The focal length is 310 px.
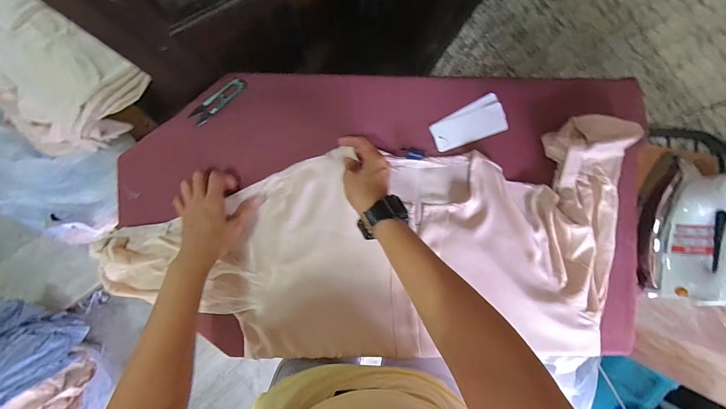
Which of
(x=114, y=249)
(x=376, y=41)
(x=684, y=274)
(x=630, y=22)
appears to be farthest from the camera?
(x=376, y=41)

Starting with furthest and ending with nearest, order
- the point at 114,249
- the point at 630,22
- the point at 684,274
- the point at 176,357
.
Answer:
1. the point at 630,22
2. the point at 684,274
3. the point at 114,249
4. the point at 176,357

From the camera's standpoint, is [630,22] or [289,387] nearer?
[289,387]

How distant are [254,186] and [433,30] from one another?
80.3 centimetres

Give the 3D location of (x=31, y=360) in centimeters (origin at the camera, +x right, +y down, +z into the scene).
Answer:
(-97.6, 45.8, 91.7)

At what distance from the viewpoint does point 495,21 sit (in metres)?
0.814

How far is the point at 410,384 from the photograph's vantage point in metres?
0.444

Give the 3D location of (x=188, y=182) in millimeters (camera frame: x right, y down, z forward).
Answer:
(-257, -33, 460)

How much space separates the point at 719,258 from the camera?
0.472 metres

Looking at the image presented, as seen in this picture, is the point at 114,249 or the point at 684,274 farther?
the point at 684,274

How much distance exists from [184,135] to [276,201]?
18.0 cm

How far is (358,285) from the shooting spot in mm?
513

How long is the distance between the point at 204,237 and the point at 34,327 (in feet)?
3.532

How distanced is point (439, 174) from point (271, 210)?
27.7 centimetres

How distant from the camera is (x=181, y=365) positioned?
1.203ft

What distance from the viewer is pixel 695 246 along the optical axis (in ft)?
1.632

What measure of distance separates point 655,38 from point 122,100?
1147 millimetres

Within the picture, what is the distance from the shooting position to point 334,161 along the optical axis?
0.491 metres

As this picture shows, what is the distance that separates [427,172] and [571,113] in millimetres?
259

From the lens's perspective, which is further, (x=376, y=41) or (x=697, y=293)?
(x=376, y=41)

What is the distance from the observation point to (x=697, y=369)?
72.8 cm

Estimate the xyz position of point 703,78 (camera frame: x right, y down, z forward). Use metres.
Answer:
(0.571, -0.211, 0.523)

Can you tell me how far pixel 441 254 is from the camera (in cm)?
51.2
